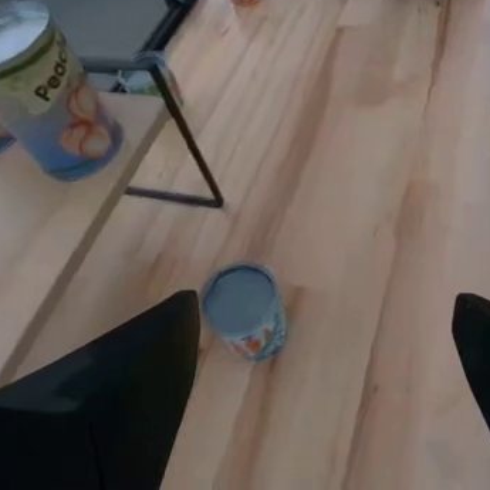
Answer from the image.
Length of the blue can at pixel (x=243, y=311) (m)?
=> 0.080 meters
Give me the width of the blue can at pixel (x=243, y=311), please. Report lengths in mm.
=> 57 millimeters
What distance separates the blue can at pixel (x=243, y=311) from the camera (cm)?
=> 35.9 centimeters
